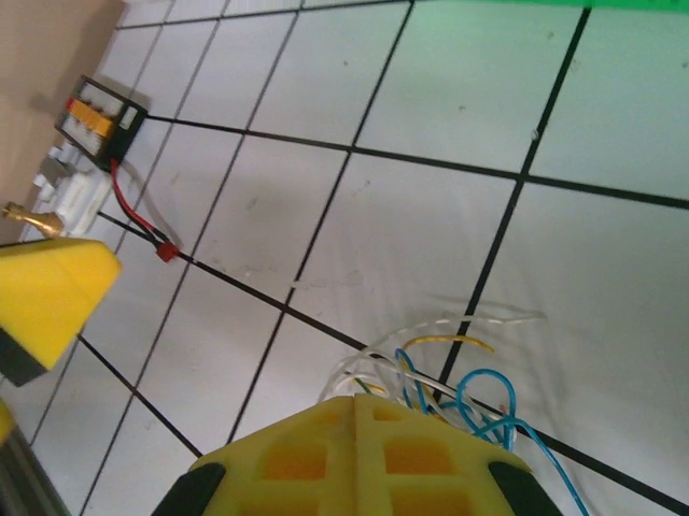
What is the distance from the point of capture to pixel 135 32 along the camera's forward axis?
1.506 ft

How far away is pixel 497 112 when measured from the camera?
0.20m

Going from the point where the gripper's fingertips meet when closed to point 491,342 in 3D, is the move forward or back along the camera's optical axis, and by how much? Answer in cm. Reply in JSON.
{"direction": "forward", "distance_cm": 8.5}

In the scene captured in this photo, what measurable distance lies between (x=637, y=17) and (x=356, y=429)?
211 mm

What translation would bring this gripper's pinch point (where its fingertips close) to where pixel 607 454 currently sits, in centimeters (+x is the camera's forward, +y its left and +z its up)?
(5.4, -9.0, -3.3)

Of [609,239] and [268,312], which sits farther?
[268,312]

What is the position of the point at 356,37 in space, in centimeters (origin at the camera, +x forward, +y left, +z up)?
(27.1, -0.8, 14.5)

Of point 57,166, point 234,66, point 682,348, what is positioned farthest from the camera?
point 57,166

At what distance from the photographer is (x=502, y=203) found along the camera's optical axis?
19.1 cm

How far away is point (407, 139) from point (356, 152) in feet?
0.10

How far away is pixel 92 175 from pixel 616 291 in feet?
1.36

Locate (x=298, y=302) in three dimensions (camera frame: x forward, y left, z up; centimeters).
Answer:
(23.9, 2.6, -2.3)

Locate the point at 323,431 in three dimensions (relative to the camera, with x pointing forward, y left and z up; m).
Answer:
(0.074, 0.004, -0.029)

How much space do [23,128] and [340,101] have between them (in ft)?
1.53

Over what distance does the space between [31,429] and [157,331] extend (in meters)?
0.17

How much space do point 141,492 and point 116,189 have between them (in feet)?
0.75

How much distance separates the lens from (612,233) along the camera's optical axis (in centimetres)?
16.5

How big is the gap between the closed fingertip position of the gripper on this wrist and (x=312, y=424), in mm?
19

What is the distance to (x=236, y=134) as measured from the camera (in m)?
0.31

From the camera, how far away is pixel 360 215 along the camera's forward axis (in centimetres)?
23.2

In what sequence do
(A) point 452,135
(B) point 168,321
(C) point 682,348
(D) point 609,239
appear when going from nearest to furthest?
(C) point 682,348 → (D) point 609,239 → (A) point 452,135 → (B) point 168,321

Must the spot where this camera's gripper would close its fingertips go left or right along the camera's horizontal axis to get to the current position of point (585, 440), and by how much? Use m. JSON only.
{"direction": "right", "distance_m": 0.085}

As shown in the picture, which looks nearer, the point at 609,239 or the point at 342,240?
the point at 609,239

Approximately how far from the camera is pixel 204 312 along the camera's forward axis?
0.917ft

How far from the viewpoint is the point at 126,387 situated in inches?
11.94

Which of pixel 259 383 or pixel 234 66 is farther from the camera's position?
pixel 234 66

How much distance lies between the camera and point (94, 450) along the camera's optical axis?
304 millimetres
